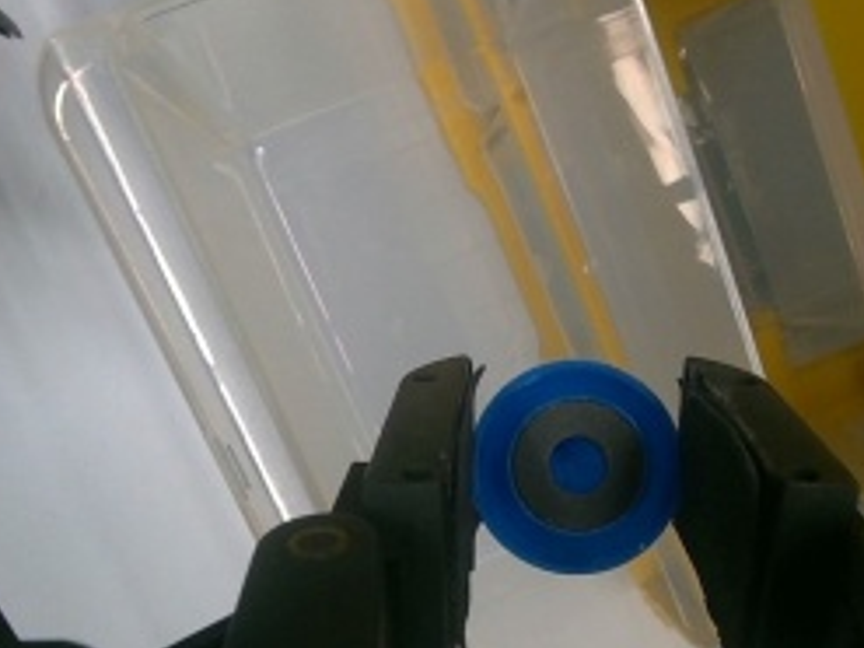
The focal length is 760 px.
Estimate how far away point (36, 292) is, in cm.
36.0
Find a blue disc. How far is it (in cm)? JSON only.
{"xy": [575, 432], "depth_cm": 8.8}
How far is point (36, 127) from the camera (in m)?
0.350
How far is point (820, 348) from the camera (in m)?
0.216
